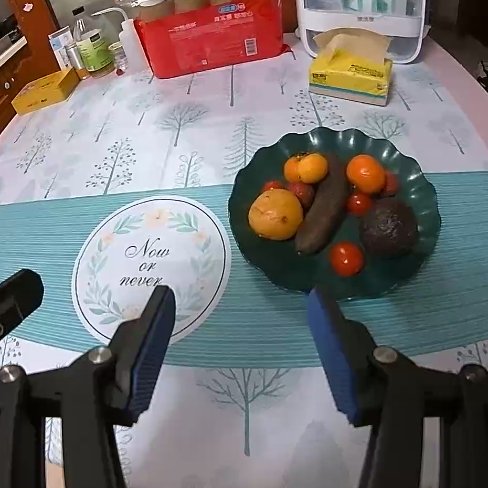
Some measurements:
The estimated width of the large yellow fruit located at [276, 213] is 51 millimeters.
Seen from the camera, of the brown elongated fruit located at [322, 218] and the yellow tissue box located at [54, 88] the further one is the yellow tissue box.
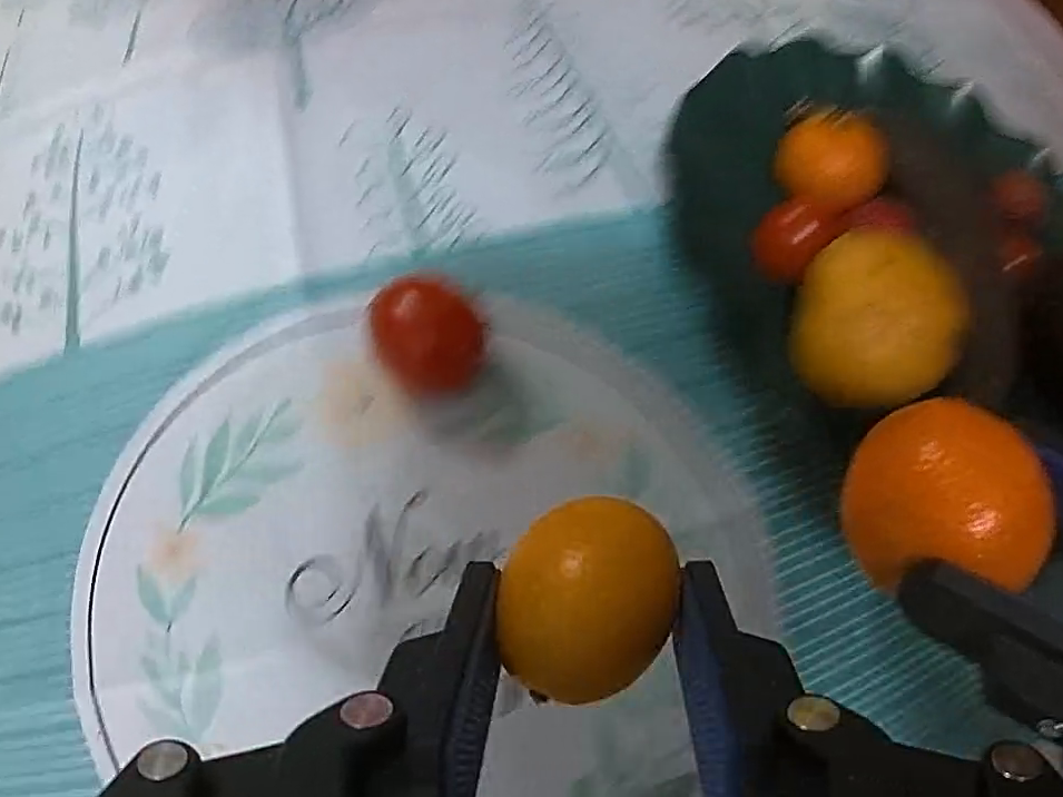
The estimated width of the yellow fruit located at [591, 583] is 29 millimeters.
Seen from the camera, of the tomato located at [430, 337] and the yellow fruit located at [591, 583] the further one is the tomato.
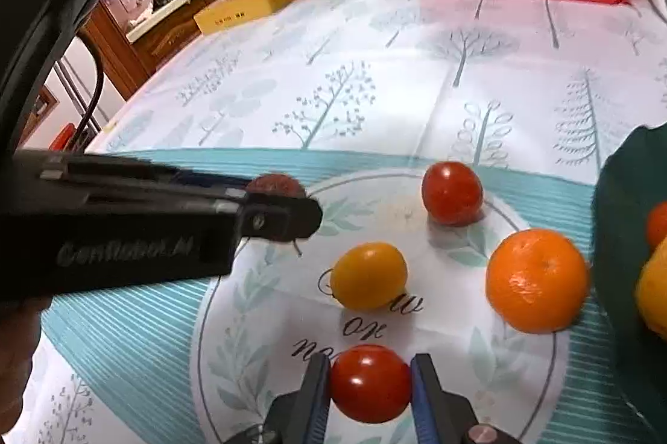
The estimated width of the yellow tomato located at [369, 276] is 36 millimeters.
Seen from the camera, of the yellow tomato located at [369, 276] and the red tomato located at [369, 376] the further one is the yellow tomato.
